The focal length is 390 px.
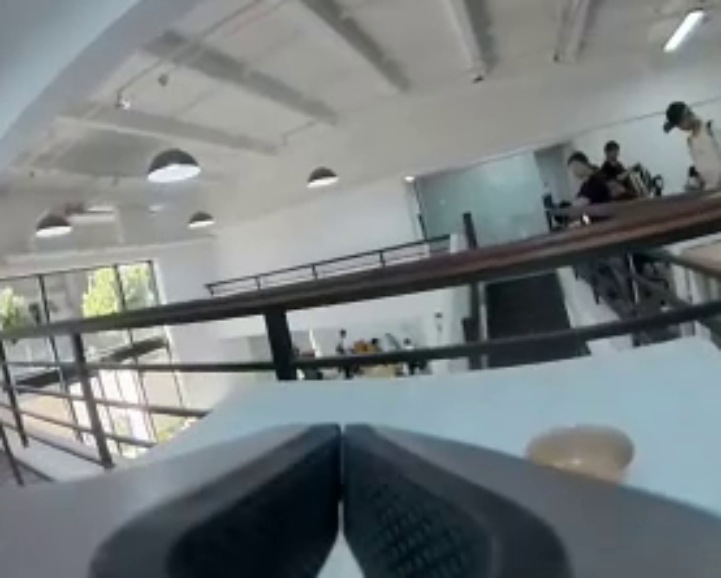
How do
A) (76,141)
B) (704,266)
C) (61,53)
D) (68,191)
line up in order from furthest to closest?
1. (68,191)
2. (76,141)
3. (61,53)
4. (704,266)

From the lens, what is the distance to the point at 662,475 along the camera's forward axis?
1.176 feet

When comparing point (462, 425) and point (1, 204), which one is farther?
point (1, 204)

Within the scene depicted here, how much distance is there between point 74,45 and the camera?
131.1 cm

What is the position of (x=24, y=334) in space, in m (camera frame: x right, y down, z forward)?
(-1.926, 0.328, 1.864)

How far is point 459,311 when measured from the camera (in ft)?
15.833

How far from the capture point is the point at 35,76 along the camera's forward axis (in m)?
1.489

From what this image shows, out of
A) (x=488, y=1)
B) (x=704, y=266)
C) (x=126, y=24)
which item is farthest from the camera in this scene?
(x=488, y=1)

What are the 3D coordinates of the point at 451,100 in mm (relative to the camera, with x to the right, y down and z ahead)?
(1424, -2841, 5504)

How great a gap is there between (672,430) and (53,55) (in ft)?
8.167

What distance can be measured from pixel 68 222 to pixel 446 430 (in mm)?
6057

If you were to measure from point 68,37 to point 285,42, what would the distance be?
324.5cm

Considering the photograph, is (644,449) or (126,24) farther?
(126,24)

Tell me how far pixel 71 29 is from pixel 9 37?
1.064 m

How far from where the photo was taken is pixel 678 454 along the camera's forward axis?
37.9cm

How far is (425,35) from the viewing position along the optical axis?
450.1 cm

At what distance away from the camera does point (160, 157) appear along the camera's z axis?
3.288 m

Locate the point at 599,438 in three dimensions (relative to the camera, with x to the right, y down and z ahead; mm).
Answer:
(268, 175, 407)

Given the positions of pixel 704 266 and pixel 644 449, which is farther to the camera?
pixel 704 266

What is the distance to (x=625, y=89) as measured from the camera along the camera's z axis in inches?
180.54

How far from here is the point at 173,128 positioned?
4.800 metres

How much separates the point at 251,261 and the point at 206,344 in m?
1.898

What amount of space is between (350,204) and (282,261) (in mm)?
1526
